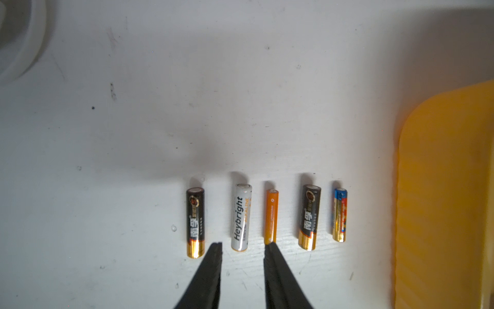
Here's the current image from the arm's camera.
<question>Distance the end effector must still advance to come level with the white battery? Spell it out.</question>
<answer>Four centimetres.</answer>
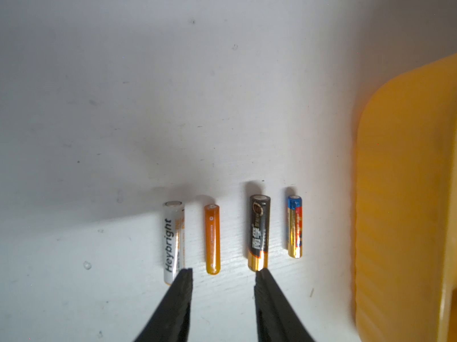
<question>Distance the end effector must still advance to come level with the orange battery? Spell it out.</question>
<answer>Three centimetres.</answer>
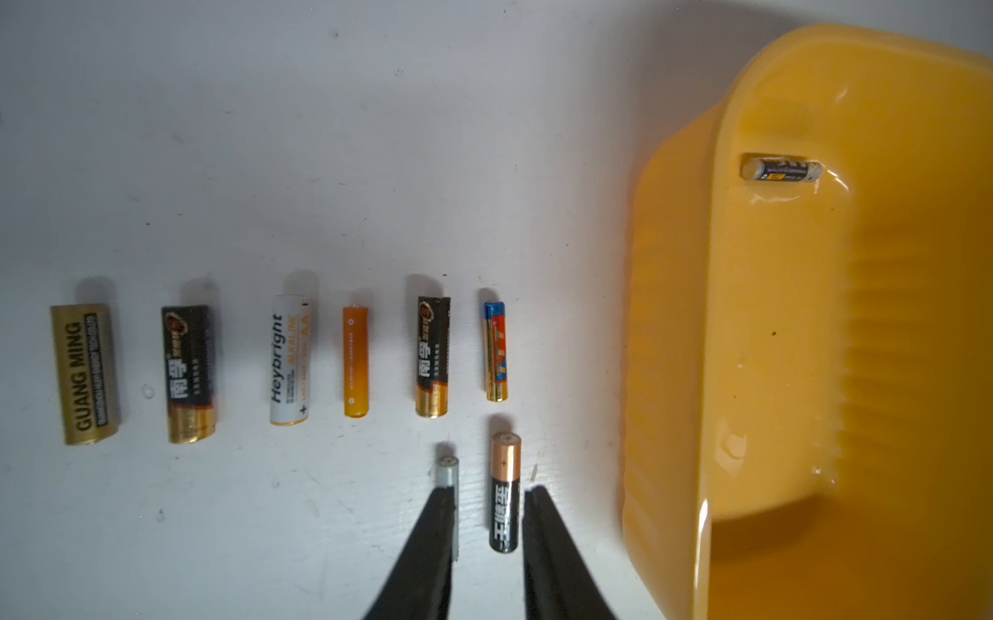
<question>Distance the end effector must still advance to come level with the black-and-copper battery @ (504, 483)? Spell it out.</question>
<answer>Four centimetres.</answer>
